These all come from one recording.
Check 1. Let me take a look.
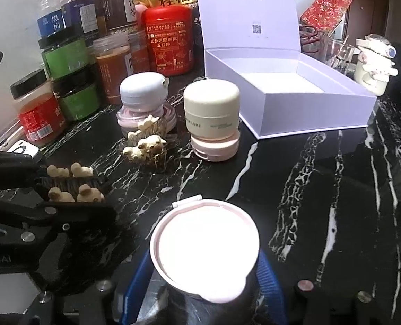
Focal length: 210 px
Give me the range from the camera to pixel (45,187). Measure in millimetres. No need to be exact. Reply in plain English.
128 millimetres or so.
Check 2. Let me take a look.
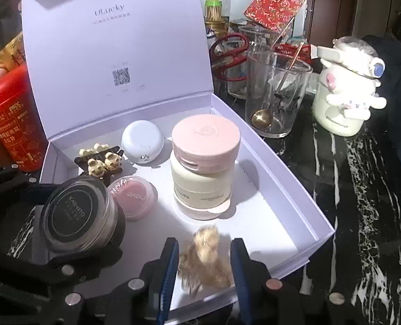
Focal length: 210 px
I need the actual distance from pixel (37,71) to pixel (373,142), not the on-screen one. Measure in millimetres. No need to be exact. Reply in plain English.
533 millimetres or so.
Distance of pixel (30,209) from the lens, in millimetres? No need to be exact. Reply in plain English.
That's 214 millimetres.
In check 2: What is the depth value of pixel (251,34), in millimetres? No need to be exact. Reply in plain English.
That's 401 millimetres.
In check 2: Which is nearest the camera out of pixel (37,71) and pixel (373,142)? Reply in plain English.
Going with pixel (37,71).
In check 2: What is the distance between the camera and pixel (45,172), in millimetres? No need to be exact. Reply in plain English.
About 184 millimetres.
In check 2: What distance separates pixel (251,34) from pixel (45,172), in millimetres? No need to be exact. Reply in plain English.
Roughly 458 millimetres.
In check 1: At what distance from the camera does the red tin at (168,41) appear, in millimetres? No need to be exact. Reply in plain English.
Approximately 362 millimetres.
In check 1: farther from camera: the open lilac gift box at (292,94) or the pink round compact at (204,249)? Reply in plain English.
The open lilac gift box, I'd say.
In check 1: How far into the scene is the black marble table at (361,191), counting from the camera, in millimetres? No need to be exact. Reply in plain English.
180 millimetres from the camera.
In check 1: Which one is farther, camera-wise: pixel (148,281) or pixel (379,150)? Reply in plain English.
Pixel (379,150), I'd say.
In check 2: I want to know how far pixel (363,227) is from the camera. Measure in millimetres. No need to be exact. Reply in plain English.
I'd say 186 millimetres.
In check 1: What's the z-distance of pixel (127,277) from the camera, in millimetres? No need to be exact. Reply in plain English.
I'd say 79 millimetres.
